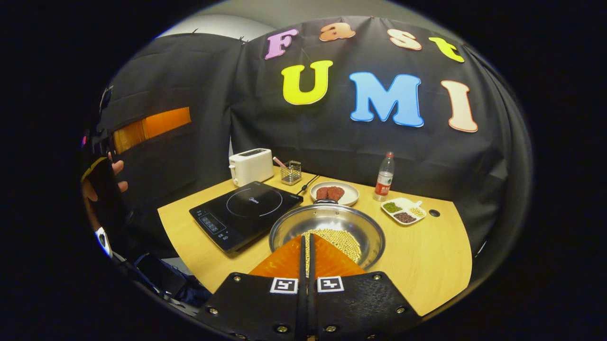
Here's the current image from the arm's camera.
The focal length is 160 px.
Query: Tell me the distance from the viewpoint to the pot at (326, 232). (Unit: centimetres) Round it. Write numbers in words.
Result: forty centimetres
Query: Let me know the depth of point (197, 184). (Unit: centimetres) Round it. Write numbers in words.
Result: one hundred eleven centimetres
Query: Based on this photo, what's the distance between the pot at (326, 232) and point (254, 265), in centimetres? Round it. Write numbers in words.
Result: twenty-two centimetres
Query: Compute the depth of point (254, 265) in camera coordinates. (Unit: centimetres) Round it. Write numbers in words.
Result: twenty-nine centimetres
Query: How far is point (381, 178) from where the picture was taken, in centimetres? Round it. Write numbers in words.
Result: fifty-six centimetres
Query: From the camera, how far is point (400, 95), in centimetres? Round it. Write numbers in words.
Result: fifty centimetres
